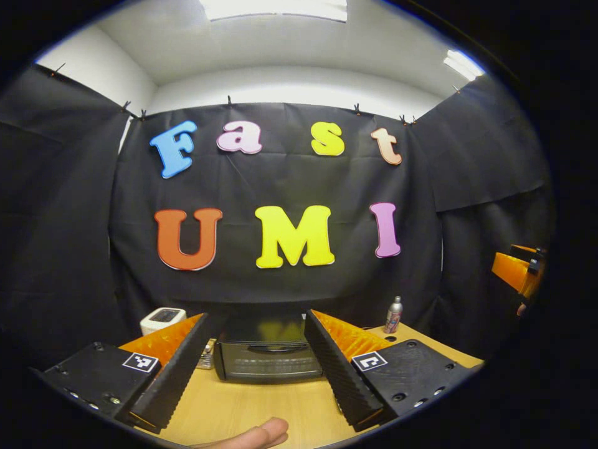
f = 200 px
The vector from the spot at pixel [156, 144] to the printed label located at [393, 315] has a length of 140.9cm.
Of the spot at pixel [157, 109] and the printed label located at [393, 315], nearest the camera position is the printed label located at [393, 315].
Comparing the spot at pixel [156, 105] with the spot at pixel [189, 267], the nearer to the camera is the spot at pixel [189, 267].
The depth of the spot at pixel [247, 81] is 108.0cm.
